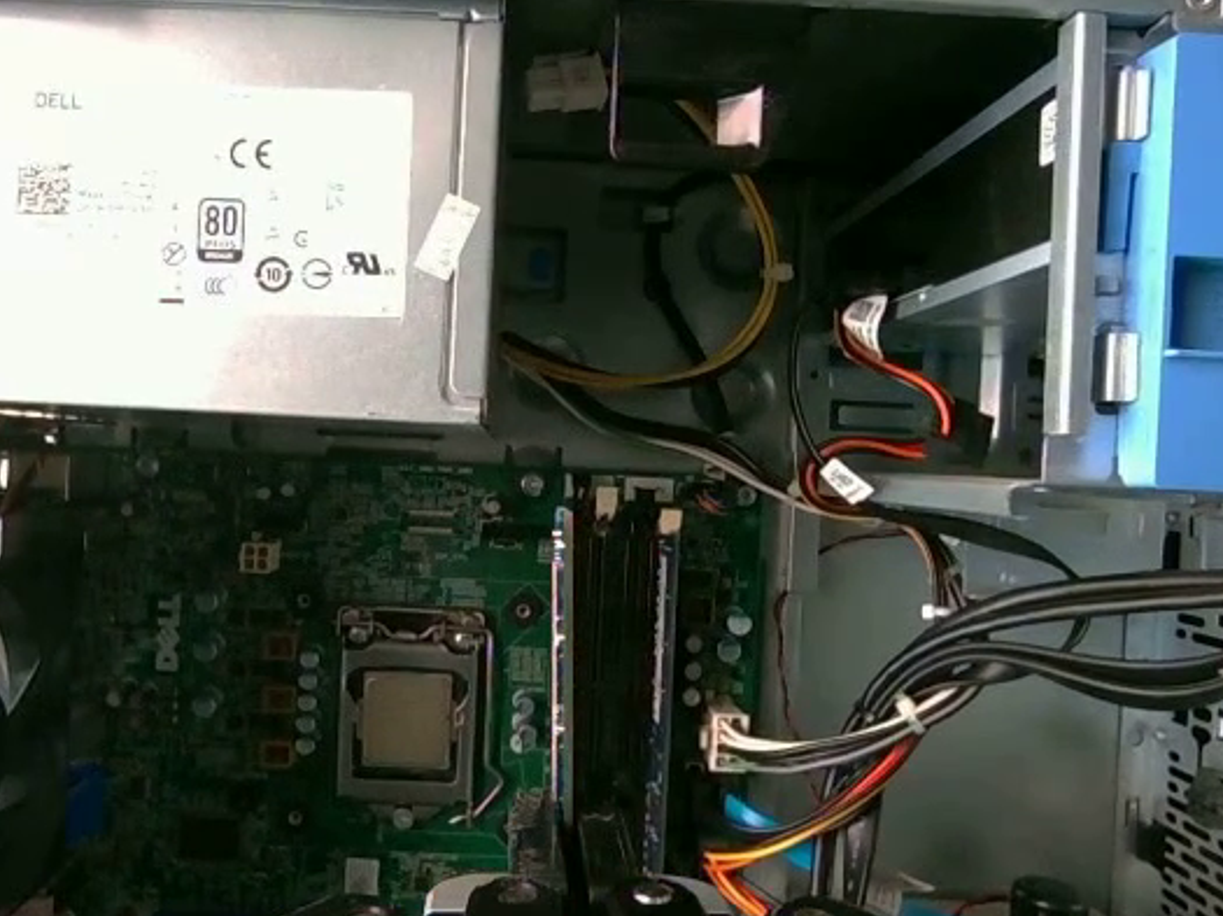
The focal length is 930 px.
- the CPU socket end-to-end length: 0.067 m
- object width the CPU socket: 0.046 m
